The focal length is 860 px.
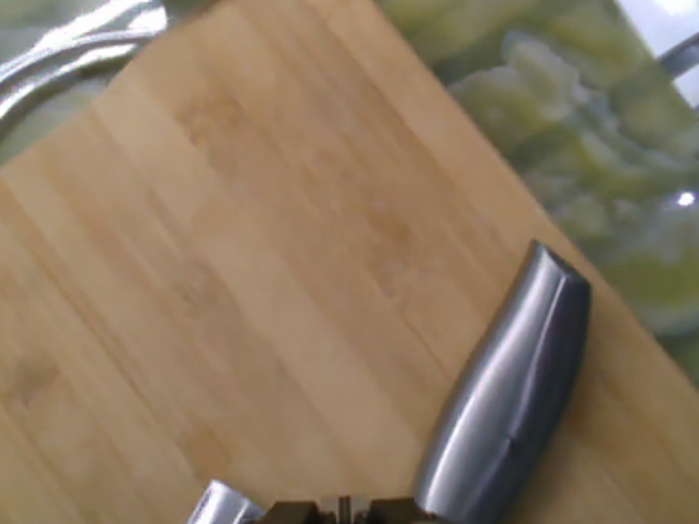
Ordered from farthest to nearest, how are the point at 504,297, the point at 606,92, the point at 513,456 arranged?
the point at 606,92 → the point at 504,297 → the point at 513,456

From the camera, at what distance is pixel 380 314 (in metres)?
0.275

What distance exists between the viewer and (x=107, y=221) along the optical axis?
0.941 ft

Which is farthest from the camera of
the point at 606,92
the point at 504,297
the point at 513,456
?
the point at 606,92

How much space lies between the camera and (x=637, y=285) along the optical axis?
11.26 inches

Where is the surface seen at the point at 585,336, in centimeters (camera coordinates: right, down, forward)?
(7.1, 2.3, 25.9)

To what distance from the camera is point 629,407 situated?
0.868ft

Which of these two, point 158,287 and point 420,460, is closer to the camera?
point 420,460

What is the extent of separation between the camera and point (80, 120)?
11.51 inches

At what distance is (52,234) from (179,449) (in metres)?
0.083

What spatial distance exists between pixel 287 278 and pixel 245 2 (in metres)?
0.096

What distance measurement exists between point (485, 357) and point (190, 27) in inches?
5.86

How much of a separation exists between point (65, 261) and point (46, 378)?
0.039 m

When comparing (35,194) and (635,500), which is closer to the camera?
(635,500)

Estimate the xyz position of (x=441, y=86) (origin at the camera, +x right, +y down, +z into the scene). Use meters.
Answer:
(0.030, -0.058, 0.284)

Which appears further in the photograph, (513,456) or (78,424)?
(78,424)

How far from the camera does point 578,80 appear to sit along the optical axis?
29.7 centimetres

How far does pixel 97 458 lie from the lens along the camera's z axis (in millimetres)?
277

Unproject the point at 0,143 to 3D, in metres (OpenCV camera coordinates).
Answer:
(-0.125, -0.043, 0.312)

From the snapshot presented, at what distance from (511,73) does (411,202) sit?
0.205 feet

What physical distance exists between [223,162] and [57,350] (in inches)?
3.23

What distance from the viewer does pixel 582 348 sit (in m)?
0.256

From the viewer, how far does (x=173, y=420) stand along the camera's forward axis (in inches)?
10.88
